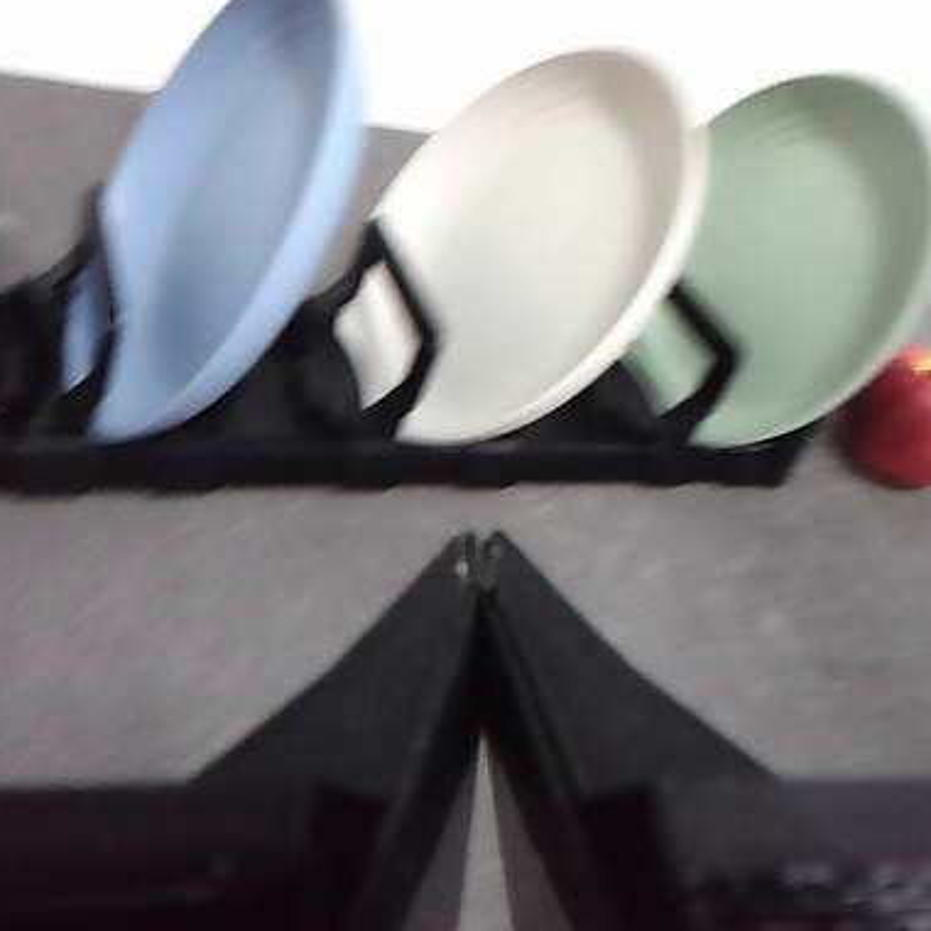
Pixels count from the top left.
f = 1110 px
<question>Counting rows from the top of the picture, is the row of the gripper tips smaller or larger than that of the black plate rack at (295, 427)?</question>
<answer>larger</answer>
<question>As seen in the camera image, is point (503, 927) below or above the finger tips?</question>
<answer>below</answer>
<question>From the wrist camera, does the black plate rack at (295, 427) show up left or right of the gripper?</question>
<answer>left</answer>
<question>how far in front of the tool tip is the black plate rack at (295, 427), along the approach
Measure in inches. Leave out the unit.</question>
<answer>13.1</answer>
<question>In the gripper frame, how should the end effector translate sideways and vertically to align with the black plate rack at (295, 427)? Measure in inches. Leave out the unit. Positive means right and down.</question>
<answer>(-3.2, 5.3)</answer>
